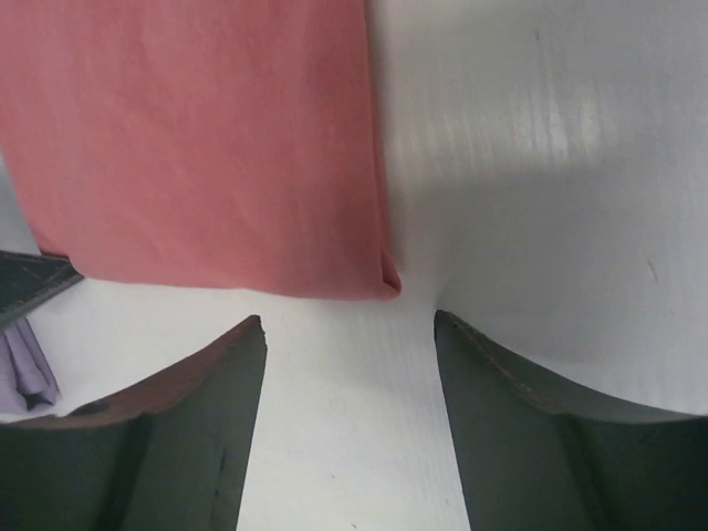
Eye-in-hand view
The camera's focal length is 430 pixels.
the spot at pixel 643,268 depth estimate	4.5 inches
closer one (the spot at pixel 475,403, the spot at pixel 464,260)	the spot at pixel 475,403
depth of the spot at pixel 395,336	6.5 inches
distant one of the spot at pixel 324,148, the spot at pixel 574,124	the spot at pixel 324,148
